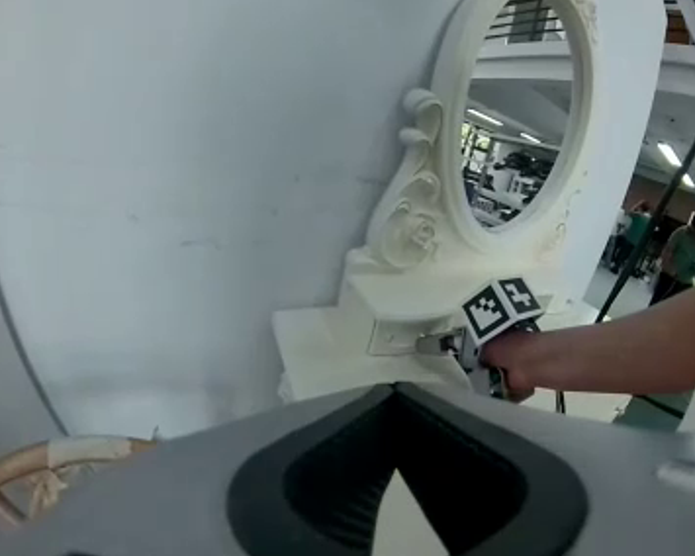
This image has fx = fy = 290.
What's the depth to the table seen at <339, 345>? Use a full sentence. The photo places the table seen at <339, 345> at a depth of 20 in.
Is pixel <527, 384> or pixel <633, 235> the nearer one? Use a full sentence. Weighing pixel <527, 384> against pixel <633, 235> for camera distance, the nearer is pixel <527, 384>.
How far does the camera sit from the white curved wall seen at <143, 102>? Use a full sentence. From the lens, the white curved wall seen at <143, 102> is about 13 in away.
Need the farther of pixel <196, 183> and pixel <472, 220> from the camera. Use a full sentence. Of pixel <196, 183> and pixel <472, 220>, the one sitting further away is pixel <472, 220>.
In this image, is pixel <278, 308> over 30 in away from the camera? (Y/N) N
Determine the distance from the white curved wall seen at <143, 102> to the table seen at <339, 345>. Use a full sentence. The direct distance between the white curved wall seen at <143, 102> and the table seen at <339, 345> works out to 19 in.
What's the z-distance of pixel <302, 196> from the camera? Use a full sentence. From where the picture was taken, pixel <302, 196> is about 19 in away.
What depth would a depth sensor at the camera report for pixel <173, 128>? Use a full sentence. The depth of pixel <173, 128> is 15 in.
